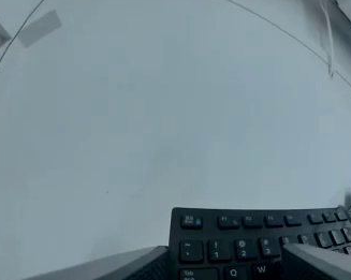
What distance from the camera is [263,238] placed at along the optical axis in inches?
3.38

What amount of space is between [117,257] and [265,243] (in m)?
0.09

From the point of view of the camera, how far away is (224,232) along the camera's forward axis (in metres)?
0.10

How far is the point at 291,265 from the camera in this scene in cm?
5.7

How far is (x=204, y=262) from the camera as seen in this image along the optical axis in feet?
0.28

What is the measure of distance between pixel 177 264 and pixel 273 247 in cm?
6.7

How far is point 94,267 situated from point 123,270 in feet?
0.05

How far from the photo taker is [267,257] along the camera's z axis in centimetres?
7.7

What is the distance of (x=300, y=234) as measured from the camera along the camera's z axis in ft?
0.27

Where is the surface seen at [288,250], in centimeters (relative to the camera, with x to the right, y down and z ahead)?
(6.0, 6.2, 6.2)

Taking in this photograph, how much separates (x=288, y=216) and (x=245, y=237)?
0.04 meters

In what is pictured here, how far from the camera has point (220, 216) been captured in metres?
0.10

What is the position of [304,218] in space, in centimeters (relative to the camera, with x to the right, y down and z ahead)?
(9.7, 6.0, 8.9)

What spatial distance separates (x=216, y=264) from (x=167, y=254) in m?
0.03

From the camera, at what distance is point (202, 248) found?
0.09 meters

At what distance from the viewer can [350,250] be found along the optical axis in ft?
0.20

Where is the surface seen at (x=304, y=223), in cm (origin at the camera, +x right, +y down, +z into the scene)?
(9.6, 6.4, 8.6)
